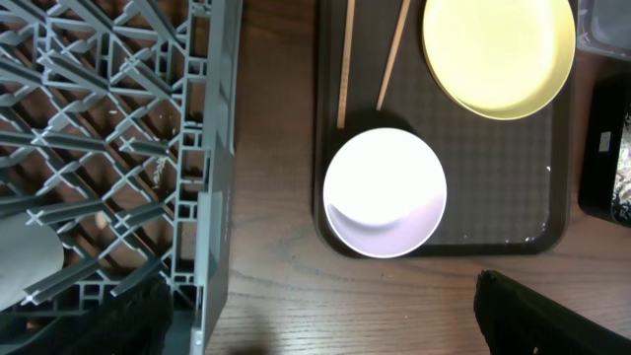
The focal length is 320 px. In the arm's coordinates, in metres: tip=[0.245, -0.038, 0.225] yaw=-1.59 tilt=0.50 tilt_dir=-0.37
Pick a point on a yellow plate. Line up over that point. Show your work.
Yellow plate: at (498, 42)
Where the gripper would land: (274, 212)
Offset right in the picture ≈ 0.247 m
Offset up in the picture ≈ 0.193 m
Picture right, in the arm's axes = (cos(yaw), sin(yaw)) = (cos(-1.59), sin(-1.59)) = (-0.019, -1.000)
Picture up, in the arm's axes = (-sin(yaw), cos(yaw)) = (1.000, -0.019)
Move = offset right × picture right + offset up × picture up = 0.247 × (-0.019, -1.000) + 0.193 × (1.000, -0.019) = (0.188, -0.251) m
Goal = tip + move = (0.245, -0.038) + (0.188, -0.251) = (0.433, -0.289) m
Length of the move = √(0.188² + (-0.251)²) = 0.314 m
Lined up to begin with (within 0.02 m)? 0.314 ≥ 0.02, so no
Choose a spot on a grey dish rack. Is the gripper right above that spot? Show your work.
Grey dish rack: at (110, 63)
Where the gripper would land: (274, 212)
Offset right in the picture ≈ -0.147 m
Offset up in the picture ≈ 0.134 m
Picture right, in the arm's axes = (cos(yaw), sin(yaw)) = (cos(-1.59), sin(-1.59)) = (-0.019, -1.000)
Picture up, in the arm's axes = (-sin(yaw), cos(yaw)) = (1.000, -0.019)
Move = offset right × picture right + offset up × picture up = -0.147 × (-0.019, -1.000) + 0.134 × (1.000, -0.019) = (0.137, 0.144) m
Goal = tip + move = (0.245, -0.038) + (0.137, 0.144) = (0.382, 0.106) m
Length of the move = √(0.137² + 0.144²) = 0.199 m
Lined up (within 0.02 m)? 0.199 ≥ 0.02, so no
